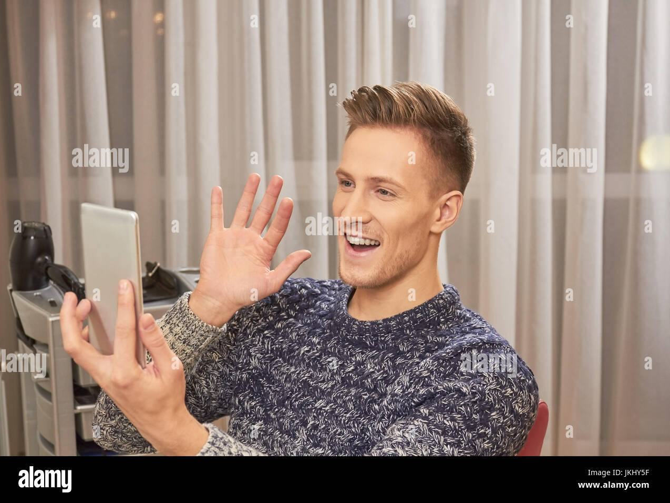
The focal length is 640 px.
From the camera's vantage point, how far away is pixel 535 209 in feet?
7.71

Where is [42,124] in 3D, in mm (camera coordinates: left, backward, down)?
(1045, -2304, -452)

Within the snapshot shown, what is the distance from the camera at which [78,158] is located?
2.35 metres

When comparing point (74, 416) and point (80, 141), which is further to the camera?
point (80, 141)

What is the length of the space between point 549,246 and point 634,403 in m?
0.66

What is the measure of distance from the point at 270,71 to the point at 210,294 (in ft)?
4.59

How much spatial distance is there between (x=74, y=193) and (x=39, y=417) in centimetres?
96

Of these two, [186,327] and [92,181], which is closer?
[186,327]

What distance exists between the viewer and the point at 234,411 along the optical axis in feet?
4.00

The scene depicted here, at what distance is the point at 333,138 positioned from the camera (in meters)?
2.40

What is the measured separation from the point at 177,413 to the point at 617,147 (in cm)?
202

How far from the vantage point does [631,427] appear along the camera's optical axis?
2366 mm

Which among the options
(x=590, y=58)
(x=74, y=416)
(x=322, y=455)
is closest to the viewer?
(x=322, y=455)

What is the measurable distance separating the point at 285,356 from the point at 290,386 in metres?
0.06

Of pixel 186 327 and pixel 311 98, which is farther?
pixel 311 98

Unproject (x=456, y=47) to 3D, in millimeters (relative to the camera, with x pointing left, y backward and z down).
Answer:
(-444, -2362, -748)

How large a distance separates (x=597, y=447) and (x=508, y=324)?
566 millimetres

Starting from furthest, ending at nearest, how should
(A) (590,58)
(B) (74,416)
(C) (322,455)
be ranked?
(A) (590,58) > (B) (74,416) > (C) (322,455)

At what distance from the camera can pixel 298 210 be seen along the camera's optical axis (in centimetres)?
235

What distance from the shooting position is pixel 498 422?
38.8 inches

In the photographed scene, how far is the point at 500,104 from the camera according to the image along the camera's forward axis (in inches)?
90.6

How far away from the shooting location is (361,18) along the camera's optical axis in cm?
234

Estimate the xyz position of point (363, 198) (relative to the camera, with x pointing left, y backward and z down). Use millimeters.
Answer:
(-53, -1182, -97)
